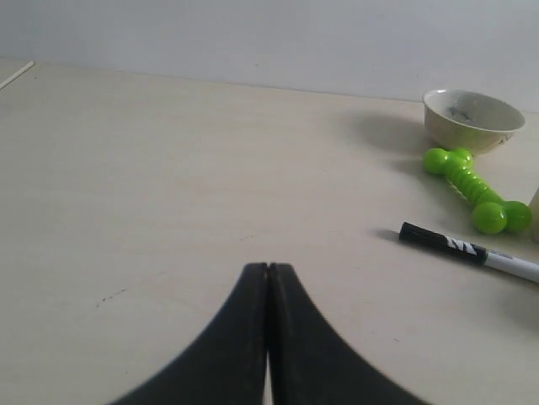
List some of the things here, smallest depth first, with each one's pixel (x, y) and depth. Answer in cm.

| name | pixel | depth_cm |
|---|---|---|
| black and white marker | [468, 251] | 37.4 |
| beige object | [132, 207] | 40.1 |
| green bone toy | [492, 214] | 40.3 |
| white bowl | [476, 122] | 58.2 |

